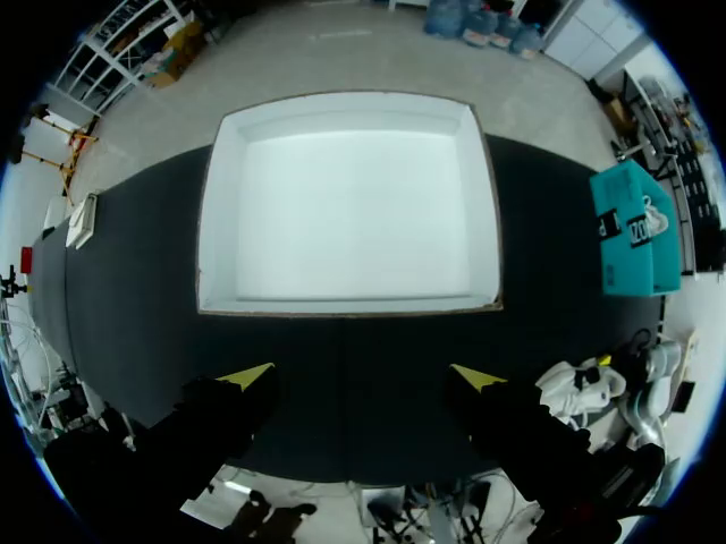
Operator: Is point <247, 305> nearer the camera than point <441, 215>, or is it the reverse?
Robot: point <247, 305>
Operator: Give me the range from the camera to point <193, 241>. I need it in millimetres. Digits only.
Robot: 353
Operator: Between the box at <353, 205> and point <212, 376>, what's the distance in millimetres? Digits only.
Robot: 393
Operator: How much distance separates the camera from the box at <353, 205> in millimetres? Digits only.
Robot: 349
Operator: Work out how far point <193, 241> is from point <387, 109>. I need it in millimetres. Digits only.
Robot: 396
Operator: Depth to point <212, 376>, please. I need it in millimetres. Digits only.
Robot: 352
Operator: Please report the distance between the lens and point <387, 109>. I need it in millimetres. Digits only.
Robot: 289
